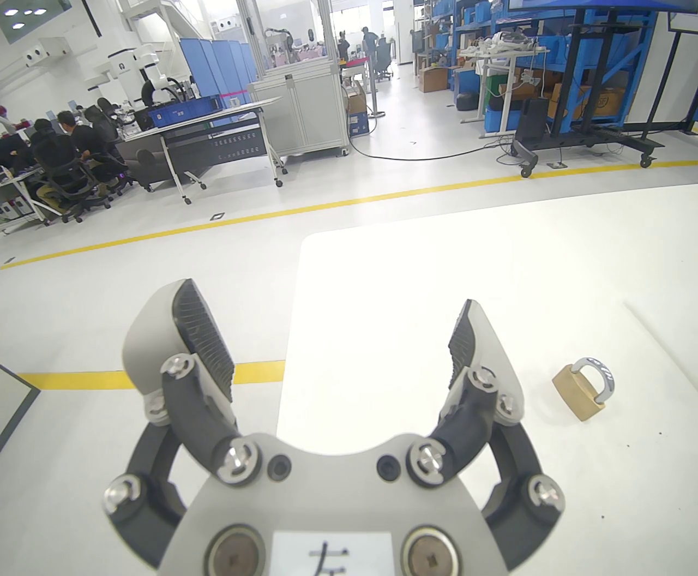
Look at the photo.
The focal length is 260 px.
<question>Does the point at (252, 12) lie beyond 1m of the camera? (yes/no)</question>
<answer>yes</answer>
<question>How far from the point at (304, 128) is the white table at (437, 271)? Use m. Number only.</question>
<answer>3.14</answer>
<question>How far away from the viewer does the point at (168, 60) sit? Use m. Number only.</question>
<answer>4.91</answer>
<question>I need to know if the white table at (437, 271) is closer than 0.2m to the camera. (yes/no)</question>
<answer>no</answer>
